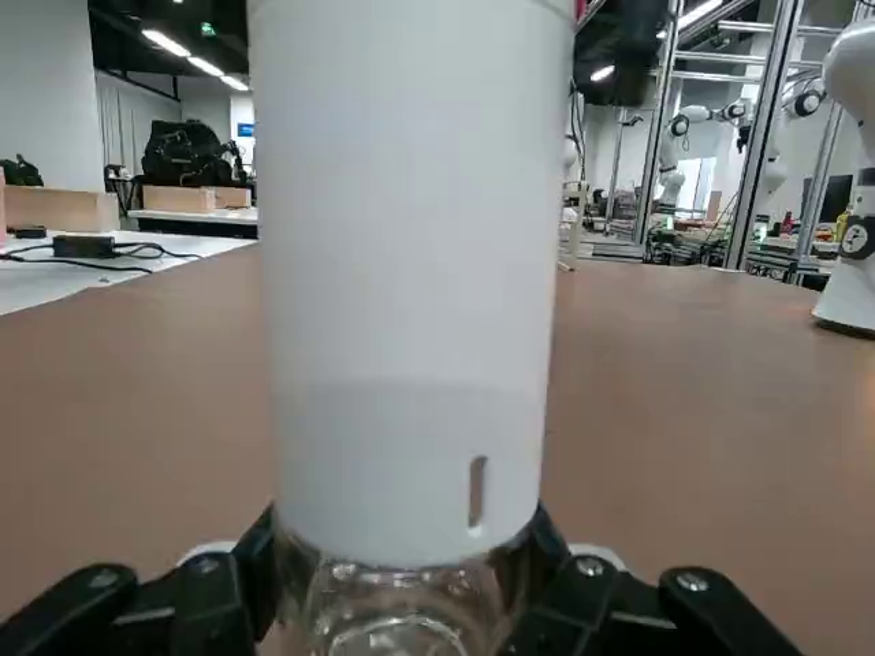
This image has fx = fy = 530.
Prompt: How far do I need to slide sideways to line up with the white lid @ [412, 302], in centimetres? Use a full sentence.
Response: Laterally, the white lid @ [412, 302] lies away from the gripper tips by 0.5cm to the right.

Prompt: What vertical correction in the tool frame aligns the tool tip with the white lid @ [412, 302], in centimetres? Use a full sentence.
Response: In gripper coordinates, the vertical delta from the gripper's pointing axis to the white lid @ [412, 302] is 6.4cm up.

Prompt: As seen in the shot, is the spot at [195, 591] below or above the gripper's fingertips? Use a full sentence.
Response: The spot at [195, 591] appears below the gripper's fingertips in the shot.

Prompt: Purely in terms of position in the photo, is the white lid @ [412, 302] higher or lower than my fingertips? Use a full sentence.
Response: The white lid @ [412, 302] is higher in the photo.

